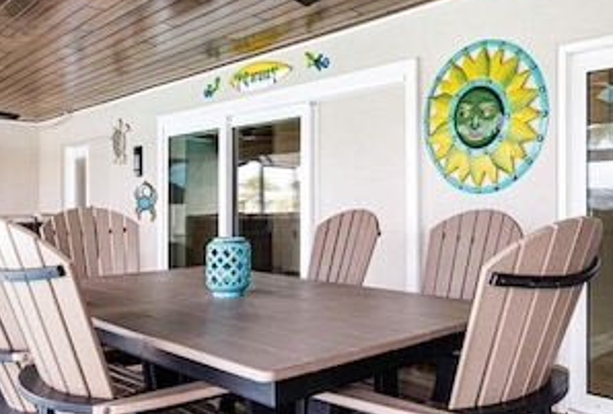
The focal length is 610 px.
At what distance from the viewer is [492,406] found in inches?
57.6

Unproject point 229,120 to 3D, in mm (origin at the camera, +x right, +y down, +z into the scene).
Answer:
(-672, -795, 5821)

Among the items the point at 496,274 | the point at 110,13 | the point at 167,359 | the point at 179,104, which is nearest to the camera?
the point at 496,274

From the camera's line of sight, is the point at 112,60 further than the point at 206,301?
Yes

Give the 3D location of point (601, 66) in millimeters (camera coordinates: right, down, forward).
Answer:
(1588, -751, 3121)

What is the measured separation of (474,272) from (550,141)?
3.20ft

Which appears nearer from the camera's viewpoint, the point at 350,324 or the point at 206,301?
the point at 350,324

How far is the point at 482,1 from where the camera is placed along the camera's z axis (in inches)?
141

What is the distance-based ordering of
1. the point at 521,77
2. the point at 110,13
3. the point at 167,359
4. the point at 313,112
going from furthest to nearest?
the point at 313,112 → the point at 110,13 → the point at 521,77 → the point at 167,359

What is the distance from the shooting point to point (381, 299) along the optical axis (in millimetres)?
2502

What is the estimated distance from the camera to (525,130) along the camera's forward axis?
11.0ft

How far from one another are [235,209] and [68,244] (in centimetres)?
230

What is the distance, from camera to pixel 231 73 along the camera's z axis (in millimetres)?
5708

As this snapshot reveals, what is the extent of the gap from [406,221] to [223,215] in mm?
2372

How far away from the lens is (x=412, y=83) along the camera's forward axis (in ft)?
13.1

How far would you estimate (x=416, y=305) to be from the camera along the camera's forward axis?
7.67 ft

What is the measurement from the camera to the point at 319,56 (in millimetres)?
4771

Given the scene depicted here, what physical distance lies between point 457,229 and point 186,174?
4.14 m

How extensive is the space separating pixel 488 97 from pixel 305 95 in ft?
5.75

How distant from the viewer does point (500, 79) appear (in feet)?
11.5

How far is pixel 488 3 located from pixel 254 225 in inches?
120

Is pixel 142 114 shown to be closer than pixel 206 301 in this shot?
No

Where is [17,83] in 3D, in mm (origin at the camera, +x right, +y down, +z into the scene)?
(-2847, -1238, 6648)
